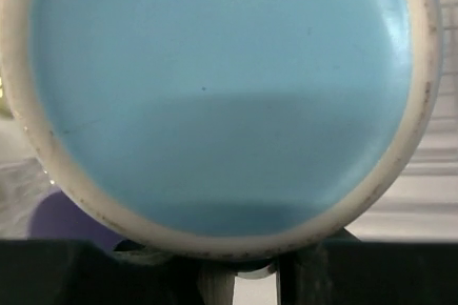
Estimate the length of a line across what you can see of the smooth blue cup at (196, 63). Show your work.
Physical span ~ 7.6 cm
Endpoints: (1, 63), (439, 63)
Span in the image = 439 - 1 = 438 px
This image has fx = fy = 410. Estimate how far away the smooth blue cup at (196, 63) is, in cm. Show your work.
Depth = focal length * physical span / span in the image = 410 * 7.6 / 438 = 7.1 cm
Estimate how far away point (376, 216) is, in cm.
31.1
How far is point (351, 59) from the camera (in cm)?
7.1
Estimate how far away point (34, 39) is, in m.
0.072
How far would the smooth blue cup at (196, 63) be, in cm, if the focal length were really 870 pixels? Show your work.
Depth = focal length * physical span / span in the image = 870 * 7.6 / 438 = 15.1 cm
